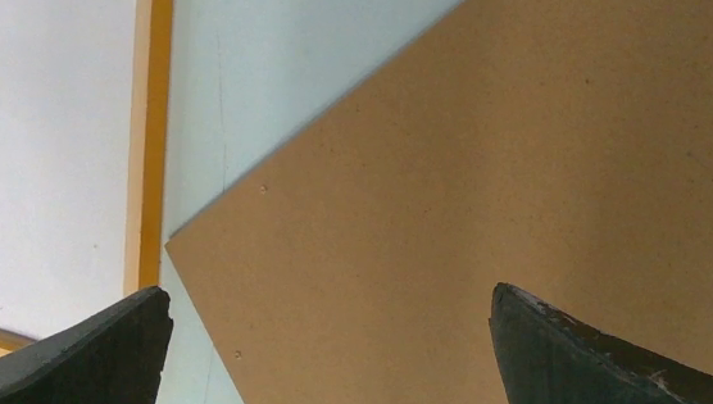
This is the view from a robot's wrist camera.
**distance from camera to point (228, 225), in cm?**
Estimated at 36.3 cm.

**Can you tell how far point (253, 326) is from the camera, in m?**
Roughly 0.355 m from the viewpoint.

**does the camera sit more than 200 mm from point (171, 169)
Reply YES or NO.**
YES

